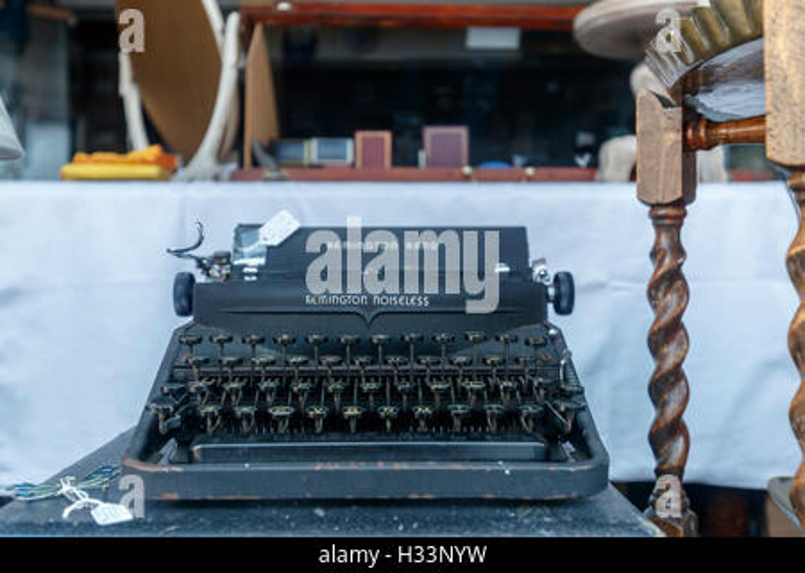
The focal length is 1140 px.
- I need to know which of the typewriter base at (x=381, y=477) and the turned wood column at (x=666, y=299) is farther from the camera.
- It would be the turned wood column.
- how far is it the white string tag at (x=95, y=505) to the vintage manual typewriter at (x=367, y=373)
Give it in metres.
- 0.199 m
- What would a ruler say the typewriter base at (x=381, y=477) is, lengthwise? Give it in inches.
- 11.2 in, roughly.
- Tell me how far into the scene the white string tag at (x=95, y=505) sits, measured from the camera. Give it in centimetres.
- Depth: 67.9 cm.
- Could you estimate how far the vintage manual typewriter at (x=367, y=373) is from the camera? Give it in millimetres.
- I'd estimate 775 mm.
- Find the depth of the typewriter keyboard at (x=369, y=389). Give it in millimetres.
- The typewriter keyboard at (x=369, y=389) sits about 737 mm away.
